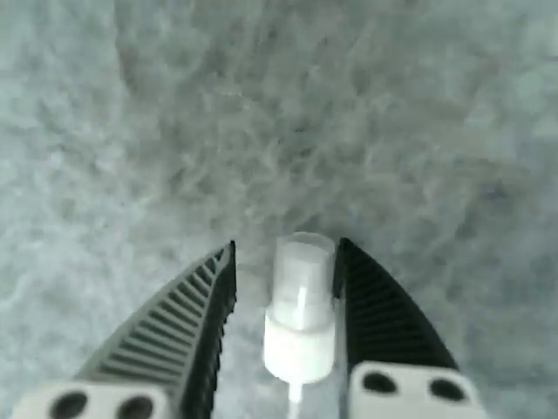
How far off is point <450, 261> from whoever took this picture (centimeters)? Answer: 12.5
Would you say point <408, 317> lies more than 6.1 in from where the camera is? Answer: No.
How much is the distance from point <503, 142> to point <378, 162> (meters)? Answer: 0.035
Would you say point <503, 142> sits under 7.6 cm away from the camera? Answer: No.
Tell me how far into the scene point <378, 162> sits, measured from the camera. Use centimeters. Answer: 11.5
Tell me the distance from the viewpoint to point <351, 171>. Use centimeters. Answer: 11.6
